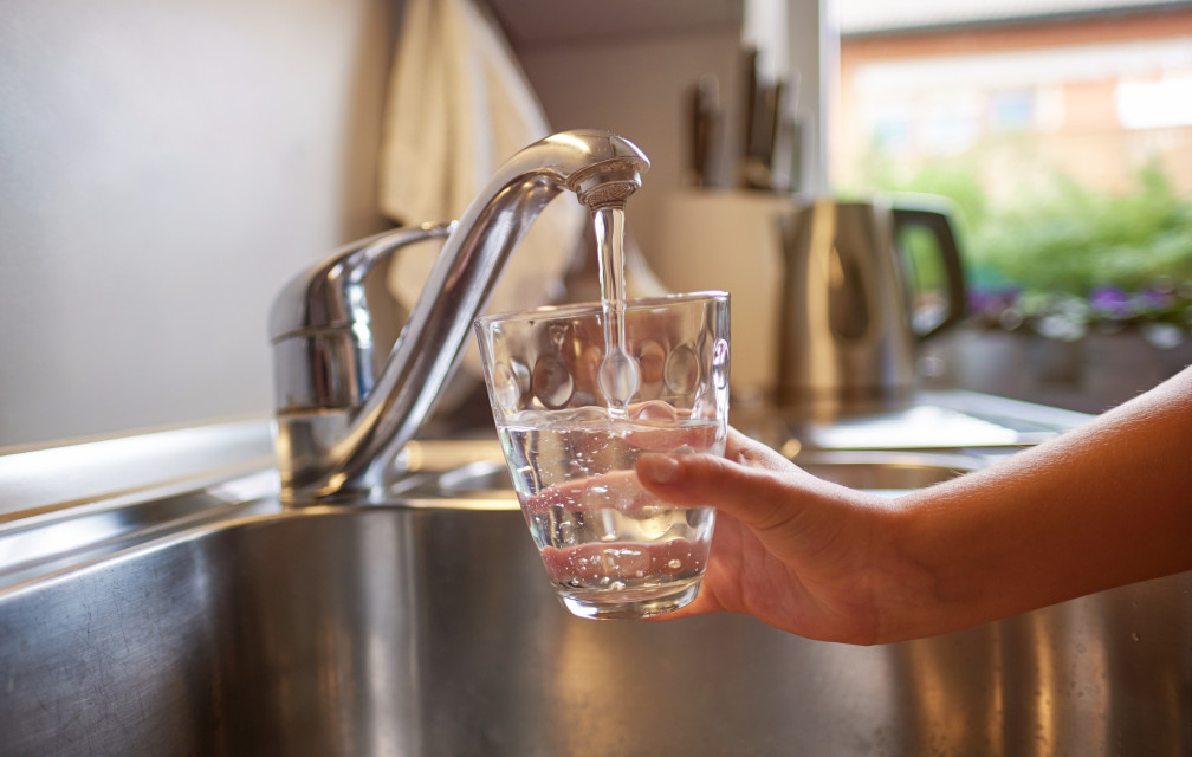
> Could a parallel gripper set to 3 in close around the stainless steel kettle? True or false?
false
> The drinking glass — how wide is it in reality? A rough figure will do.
3 in
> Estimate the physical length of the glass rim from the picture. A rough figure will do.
3 in
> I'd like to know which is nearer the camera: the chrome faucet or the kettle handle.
the chrome faucet
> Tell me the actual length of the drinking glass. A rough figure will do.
4 in
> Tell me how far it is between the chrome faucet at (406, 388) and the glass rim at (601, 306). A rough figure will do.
7 in
